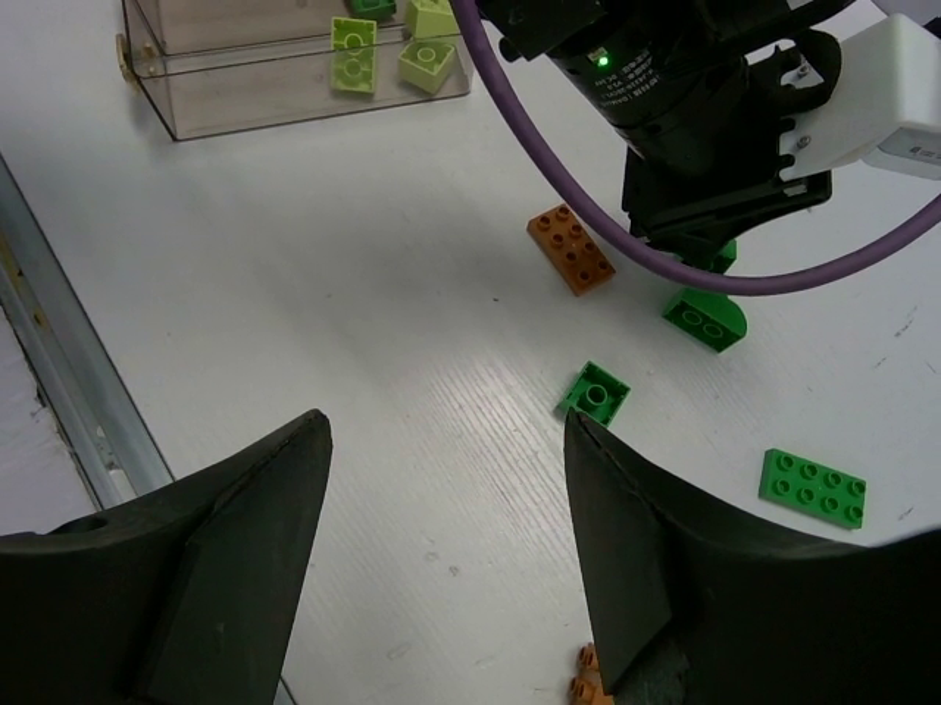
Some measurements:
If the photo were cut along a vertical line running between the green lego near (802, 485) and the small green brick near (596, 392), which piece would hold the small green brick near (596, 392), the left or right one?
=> left
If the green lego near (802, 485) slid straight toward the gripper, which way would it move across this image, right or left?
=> left
